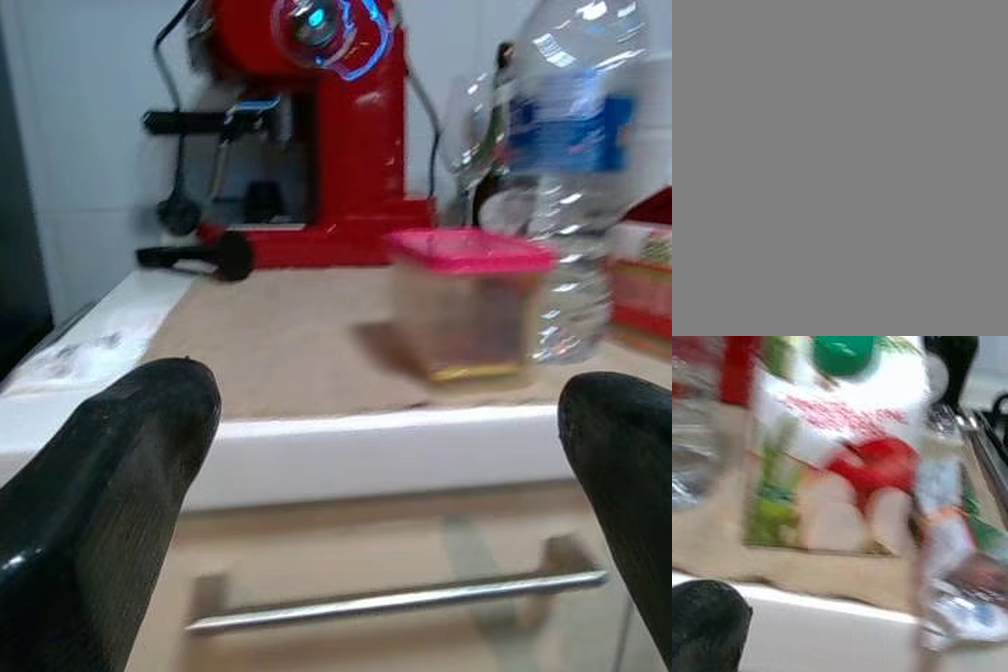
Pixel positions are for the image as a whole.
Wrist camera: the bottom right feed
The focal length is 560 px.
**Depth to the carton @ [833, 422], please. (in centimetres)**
21.6 centimetres

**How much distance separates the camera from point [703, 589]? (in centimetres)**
9.1 centimetres

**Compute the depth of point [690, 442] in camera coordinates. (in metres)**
0.258 metres

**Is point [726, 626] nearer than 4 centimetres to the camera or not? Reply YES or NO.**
NO

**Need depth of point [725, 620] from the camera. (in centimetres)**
8.8 centimetres

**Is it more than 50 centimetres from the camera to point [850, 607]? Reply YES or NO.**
NO

